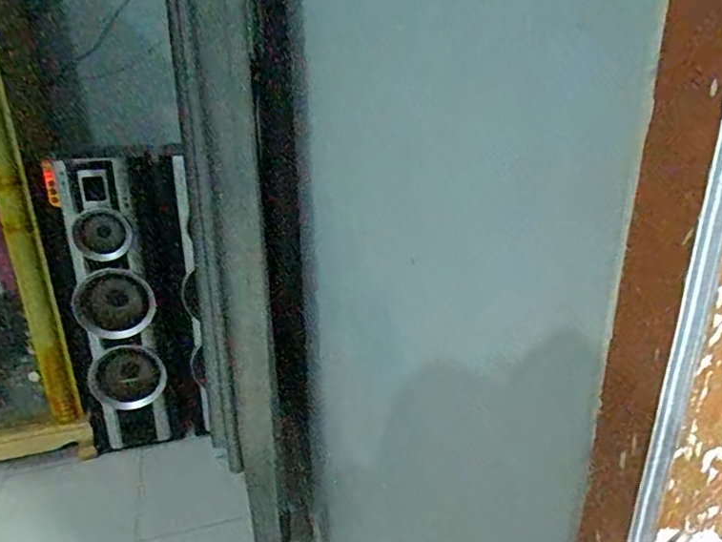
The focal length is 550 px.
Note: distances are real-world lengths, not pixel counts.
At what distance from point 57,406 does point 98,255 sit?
51.2 cm

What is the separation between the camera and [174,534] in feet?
4.785

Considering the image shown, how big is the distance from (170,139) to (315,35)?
2.235ft

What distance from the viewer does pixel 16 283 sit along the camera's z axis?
1544 mm

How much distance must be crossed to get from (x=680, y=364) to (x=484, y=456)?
3.749ft

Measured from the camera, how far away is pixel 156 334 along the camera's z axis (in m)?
1.636

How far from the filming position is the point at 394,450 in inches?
53.93

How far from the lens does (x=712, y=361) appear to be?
268mm

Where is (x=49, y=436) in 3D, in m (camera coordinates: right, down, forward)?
(-0.943, 0.501, 1.661)

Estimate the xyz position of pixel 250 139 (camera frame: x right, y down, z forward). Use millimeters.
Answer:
(-235, -279, 1161)

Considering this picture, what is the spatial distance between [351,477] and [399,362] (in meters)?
0.313

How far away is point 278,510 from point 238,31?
3.559 ft

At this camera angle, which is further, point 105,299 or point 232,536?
point 105,299

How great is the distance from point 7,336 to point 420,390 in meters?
1.205

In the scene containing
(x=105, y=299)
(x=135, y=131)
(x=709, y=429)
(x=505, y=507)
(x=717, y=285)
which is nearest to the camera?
(x=717, y=285)

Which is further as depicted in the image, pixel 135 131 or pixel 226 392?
pixel 226 392

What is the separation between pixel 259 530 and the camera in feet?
4.346

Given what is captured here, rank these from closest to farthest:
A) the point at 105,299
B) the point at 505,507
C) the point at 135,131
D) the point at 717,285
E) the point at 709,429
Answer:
the point at 717,285, the point at 709,429, the point at 505,507, the point at 135,131, the point at 105,299

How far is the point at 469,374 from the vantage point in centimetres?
135.5

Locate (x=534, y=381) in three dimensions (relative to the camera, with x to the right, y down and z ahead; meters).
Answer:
(0.423, 0.269, 1.323)

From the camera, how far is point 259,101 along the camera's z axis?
108.2cm

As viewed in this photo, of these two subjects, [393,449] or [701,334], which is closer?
[701,334]

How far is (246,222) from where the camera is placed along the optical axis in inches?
52.02
